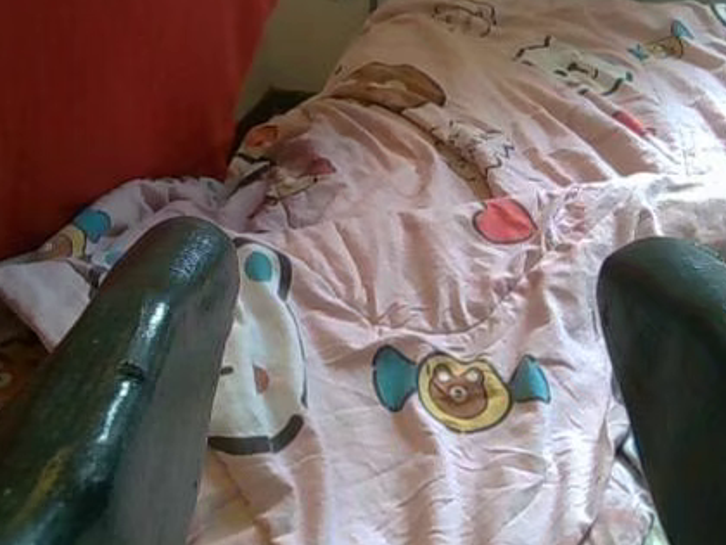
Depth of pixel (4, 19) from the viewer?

42.6 cm or so.

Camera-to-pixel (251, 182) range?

About 86.4 cm from the camera.

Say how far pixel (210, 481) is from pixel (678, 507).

Around 39.4 cm, point to point.

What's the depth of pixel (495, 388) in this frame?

Maybe 55.6 cm.

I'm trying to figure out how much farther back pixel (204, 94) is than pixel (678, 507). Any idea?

The gap is 66.0 cm.

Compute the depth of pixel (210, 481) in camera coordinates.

43.9 cm, roughly.

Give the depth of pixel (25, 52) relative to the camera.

Roughly 46.0 cm.

